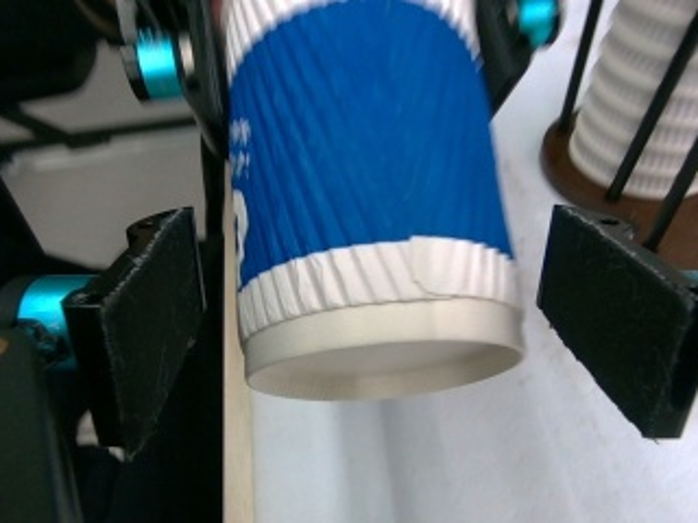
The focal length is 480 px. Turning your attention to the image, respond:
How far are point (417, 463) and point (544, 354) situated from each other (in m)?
0.08

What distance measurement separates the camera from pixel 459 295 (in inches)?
3.40

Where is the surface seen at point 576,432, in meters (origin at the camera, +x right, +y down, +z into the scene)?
(0.093, 0.070, 0.196)

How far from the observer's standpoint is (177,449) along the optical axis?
213 millimetres

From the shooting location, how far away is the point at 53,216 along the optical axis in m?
1.28

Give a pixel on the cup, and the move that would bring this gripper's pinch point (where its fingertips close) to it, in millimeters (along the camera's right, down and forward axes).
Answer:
(367, 186), offset (-2, -20, -23)

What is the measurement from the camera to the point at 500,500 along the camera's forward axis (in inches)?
7.17

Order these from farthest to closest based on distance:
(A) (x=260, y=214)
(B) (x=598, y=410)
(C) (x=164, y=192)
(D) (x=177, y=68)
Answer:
(C) (x=164, y=192)
(B) (x=598, y=410)
(D) (x=177, y=68)
(A) (x=260, y=214)

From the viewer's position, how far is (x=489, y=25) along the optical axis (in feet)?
0.42

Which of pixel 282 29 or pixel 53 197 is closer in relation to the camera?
pixel 282 29

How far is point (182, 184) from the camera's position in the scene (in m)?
1.33

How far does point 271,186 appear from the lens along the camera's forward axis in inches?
3.77

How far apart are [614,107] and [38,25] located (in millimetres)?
332

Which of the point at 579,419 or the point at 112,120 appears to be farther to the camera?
the point at 112,120

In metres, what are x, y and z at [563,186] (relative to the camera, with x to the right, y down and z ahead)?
(0.123, -0.043, 0.274)

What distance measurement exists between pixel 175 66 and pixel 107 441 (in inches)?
3.78

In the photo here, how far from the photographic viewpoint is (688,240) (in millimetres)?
239
